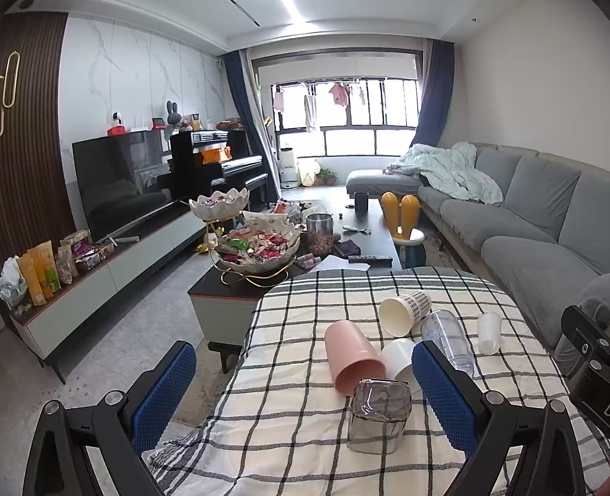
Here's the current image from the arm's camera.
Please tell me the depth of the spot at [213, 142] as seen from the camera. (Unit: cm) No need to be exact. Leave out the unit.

266

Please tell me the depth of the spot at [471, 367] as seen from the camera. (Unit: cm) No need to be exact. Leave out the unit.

29

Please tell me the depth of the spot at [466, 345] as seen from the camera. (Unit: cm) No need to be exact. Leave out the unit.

32

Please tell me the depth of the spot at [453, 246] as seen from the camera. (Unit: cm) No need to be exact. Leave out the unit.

157

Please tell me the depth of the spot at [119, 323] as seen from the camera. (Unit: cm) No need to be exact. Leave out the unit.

127

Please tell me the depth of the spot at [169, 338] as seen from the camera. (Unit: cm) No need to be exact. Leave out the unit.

116

